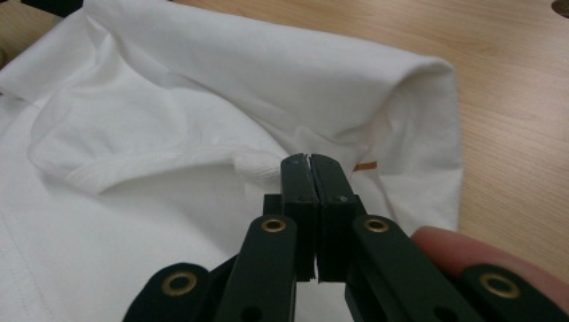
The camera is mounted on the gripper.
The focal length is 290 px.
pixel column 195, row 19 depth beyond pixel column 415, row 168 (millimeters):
30
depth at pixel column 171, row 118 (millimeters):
203
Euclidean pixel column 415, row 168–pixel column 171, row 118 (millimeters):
161
